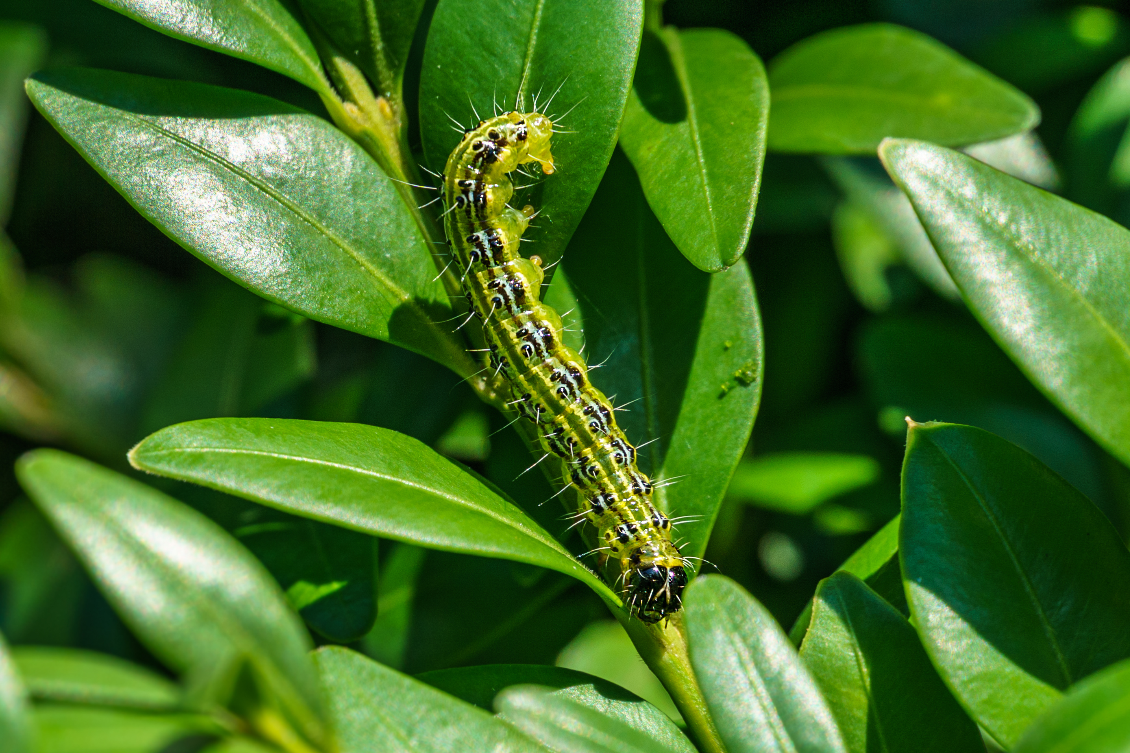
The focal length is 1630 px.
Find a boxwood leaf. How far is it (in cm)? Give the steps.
Position in the image: (356, 485)
Endpoints: (154, 434), (613, 594)
Size in pixels = √((613 − 154)² + (594 − 434)²) = 486 px
Actual size ≈ 2.1 cm
Depth = focal length × actual size ÷ size in pixels = 1630 × 2.1 ÷ 486 = 7.0 cm
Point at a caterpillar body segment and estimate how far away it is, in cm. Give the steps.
Position in the image: (550, 361)
Endpoints: (466, 133), (660, 618)
Size in pixels = √((660 − 466)² + (618 − 133)²) = 522 px
Actual size ≈ 2.9 cm
Depth = focal length × actual size ÷ size in pixels = 1630 × 2.9 ÷ 522 = 9.1 cm
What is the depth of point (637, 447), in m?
0.09
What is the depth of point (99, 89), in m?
0.08
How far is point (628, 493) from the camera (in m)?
0.09
